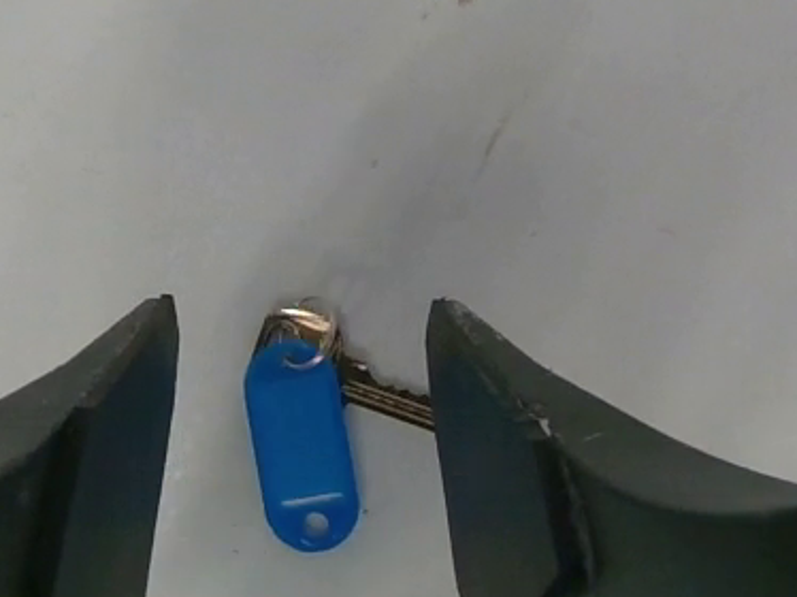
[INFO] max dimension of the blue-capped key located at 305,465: 1.9 inches
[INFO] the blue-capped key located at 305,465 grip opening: 0.9 inches
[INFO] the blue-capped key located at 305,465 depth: 7.5 inches
